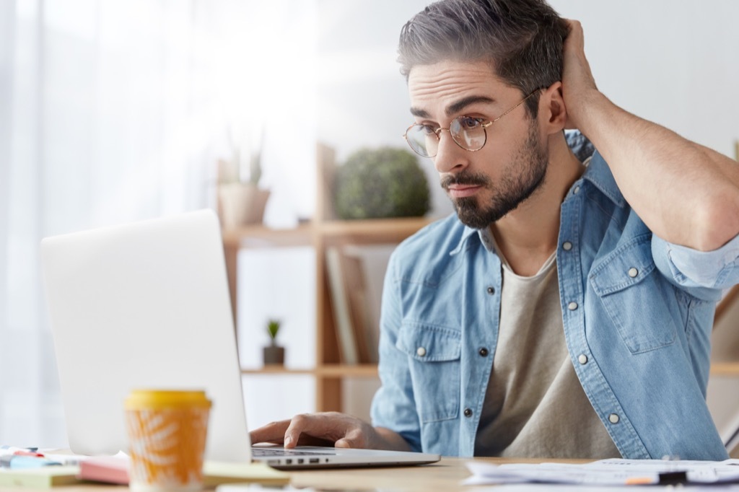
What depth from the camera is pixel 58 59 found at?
2.26 m

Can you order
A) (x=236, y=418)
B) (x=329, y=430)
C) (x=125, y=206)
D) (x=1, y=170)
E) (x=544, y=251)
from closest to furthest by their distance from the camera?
(x=236, y=418), (x=329, y=430), (x=544, y=251), (x=1, y=170), (x=125, y=206)

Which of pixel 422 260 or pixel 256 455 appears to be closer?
pixel 256 455

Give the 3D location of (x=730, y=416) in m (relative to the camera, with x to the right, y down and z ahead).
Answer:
(1.07, 0.50, 2.45)

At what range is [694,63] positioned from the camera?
103 inches

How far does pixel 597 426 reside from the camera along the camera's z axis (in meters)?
1.48

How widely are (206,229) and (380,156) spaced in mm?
1791

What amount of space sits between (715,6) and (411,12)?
98 cm

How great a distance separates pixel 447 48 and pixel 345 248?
4.08 feet

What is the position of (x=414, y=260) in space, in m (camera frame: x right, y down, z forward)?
(0.09, 0.03, 1.71)

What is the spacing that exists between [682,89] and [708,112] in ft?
0.36

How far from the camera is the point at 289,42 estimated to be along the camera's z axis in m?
3.05

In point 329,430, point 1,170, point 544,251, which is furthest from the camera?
point 1,170

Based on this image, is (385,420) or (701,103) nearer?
(385,420)

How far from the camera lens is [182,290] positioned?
0.85 m

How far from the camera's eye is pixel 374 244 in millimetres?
2754

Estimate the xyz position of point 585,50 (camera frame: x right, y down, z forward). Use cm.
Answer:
(71, -64, 274)

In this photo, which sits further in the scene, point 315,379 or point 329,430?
point 315,379

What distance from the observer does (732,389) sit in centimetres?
247

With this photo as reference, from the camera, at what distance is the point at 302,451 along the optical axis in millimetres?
1068

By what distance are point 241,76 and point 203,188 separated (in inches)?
17.5

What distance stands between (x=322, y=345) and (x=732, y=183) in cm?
158

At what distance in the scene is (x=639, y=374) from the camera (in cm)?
141
